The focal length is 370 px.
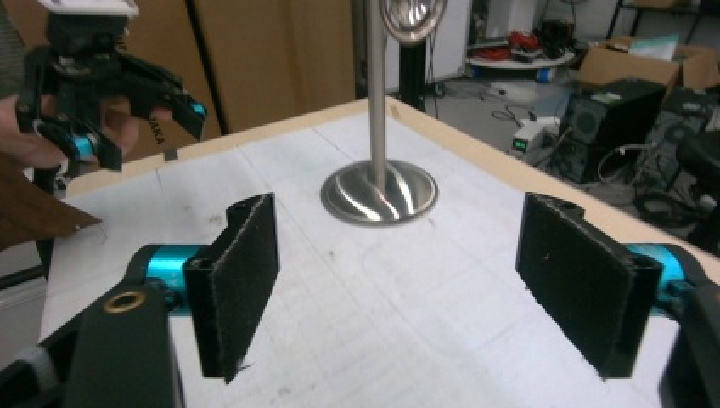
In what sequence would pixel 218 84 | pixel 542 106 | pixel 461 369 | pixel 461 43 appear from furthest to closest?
pixel 461 43, pixel 542 106, pixel 218 84, pixel 461 369

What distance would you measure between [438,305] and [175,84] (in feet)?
1.033

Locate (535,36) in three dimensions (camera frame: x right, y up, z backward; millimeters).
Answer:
(1295, 1228, -2698)

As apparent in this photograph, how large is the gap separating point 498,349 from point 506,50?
2.750 metres

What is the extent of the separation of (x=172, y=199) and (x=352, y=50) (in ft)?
5.725

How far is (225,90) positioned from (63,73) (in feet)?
5.179

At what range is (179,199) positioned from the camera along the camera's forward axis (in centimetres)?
47.8

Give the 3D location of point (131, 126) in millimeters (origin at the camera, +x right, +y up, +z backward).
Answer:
(-217, 73, -349)

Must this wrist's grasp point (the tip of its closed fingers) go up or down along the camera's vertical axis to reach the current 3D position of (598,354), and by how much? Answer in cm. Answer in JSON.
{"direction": "down", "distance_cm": 2.3}

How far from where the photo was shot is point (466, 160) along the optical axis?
55.1cm

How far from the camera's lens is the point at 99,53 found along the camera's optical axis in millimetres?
313

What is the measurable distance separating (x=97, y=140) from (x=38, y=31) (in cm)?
159.6

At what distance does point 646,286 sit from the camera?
64 millimetres

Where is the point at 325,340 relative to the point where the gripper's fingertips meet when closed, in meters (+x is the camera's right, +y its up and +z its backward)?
(-0.037, -0.105, -0.187)

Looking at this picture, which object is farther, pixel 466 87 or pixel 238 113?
pixel 466 87

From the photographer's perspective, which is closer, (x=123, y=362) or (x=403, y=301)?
(x=123, y=362)

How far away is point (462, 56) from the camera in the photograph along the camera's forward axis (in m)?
2.543

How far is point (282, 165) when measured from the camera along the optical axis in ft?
1.763

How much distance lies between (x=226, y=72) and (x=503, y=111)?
1568mm

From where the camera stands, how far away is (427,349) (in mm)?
288

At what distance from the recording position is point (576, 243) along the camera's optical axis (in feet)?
0.261

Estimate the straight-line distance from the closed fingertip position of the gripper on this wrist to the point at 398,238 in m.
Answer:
0.287

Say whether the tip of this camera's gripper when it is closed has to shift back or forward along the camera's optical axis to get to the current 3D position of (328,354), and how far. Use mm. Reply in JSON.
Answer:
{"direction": "forward", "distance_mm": 178}

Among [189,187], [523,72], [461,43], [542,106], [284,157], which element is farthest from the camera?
[523,72]

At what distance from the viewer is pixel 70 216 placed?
0.411 metres

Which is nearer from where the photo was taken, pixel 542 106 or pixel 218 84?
pixel 218 84

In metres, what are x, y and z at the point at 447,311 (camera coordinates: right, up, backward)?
(0.075, -0.093, -0.317)
